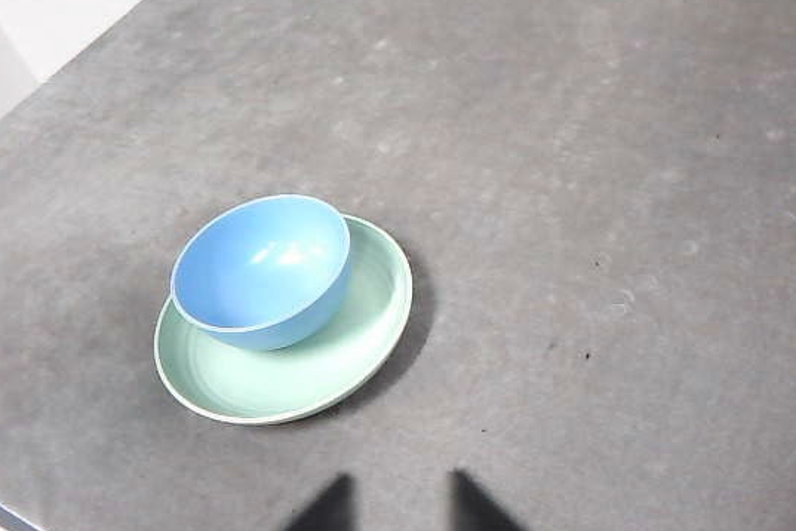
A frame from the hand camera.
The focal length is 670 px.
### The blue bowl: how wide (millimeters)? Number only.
133

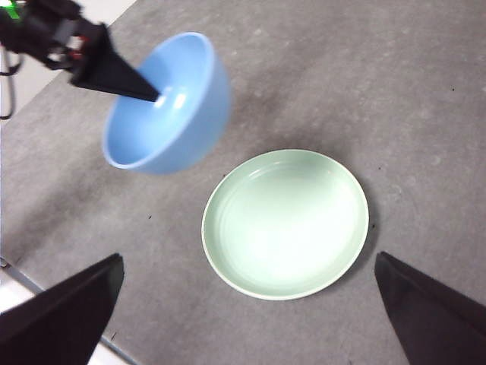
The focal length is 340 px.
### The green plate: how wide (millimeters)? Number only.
196

